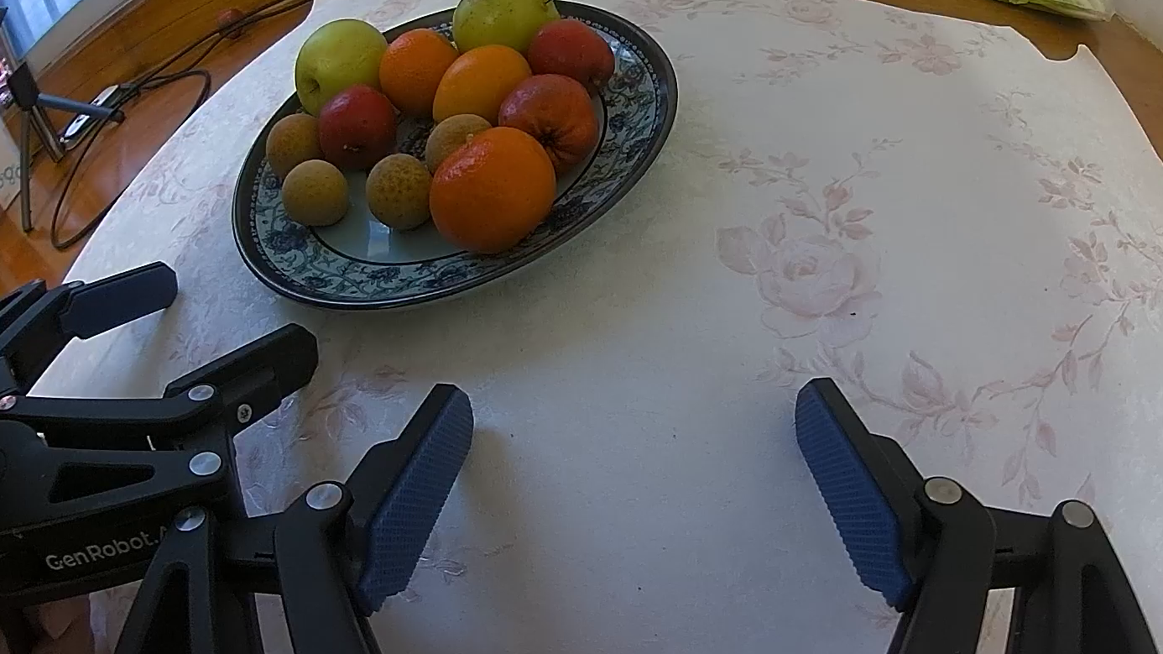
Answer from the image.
- If a spotlight sweeping sideways lit the brown fruit located at [291, 141] first and then the orange located at [492, 190], which way was it moving, left or right?
- Right
- Taking horizontal pixel position as a number rising toward the right, does the brown fruit located at [291, 141] score higher than the orange located at [492, 190]?
- No
